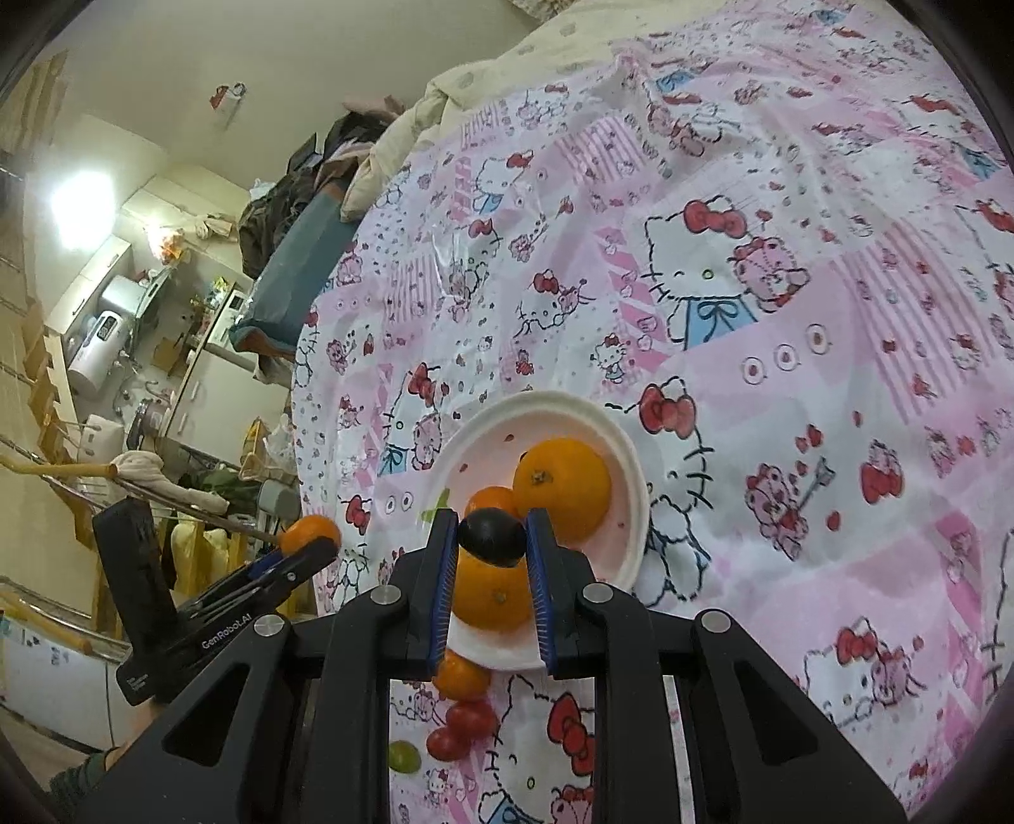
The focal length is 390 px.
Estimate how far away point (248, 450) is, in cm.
190.9
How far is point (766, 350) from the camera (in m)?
0.180
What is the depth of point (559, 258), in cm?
32.7
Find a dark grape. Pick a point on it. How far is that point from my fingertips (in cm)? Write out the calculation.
Where the fingertips would meet: pixel (494, 530), depth: about 12.9 cm
Dark grape: pixel (492, 537), depth: about 11.8 cm
Forward = object depth - fingertip depth = 11.8 - 12.9 = -1.1 cm
Right of the fingertips: about -0.1 cm
Down from the fingertips: about -0.1 cm
Distance = sqrt(forward^2 + right^2 + down^2) = sqrt((-1.1)^2 + (-0.1)^2 + (-0.1)^2) = 1.1 cm
